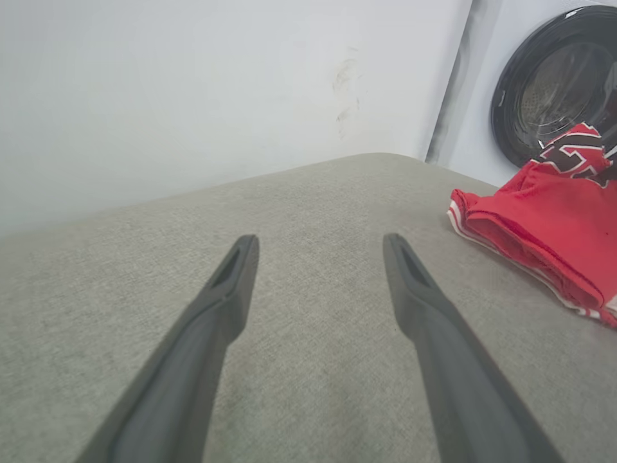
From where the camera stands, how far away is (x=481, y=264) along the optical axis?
0.921 ft

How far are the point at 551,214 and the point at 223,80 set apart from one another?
1.662ft

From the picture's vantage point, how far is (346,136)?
2.587 feet

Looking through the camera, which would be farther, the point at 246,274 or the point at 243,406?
the point at 243,406

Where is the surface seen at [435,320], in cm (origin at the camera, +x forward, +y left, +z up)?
(7.3, -3.0, -2.1)

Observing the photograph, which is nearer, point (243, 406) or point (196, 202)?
point (243, 406)

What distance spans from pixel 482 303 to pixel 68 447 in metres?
0.259

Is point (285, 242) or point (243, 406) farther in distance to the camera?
point (285, 242)

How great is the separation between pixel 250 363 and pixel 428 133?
3.502 feet

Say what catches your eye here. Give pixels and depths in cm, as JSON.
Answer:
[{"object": "front-loading washing machine", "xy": [558, 78], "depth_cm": 85.7}, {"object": "garment", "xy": [565, 237], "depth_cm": 26.2}, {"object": "white wall", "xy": [180, 97], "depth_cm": 49.5}]

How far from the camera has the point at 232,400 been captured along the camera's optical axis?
159mm

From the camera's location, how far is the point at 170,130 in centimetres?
50.8

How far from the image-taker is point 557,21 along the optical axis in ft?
2.465

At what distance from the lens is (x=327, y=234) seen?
11.74 inches

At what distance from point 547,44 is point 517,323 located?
968mm

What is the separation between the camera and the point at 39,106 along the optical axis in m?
0.393

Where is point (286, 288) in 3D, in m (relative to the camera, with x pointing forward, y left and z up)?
(0.230, 0.015, -0.041)

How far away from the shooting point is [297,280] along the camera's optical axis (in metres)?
0.239
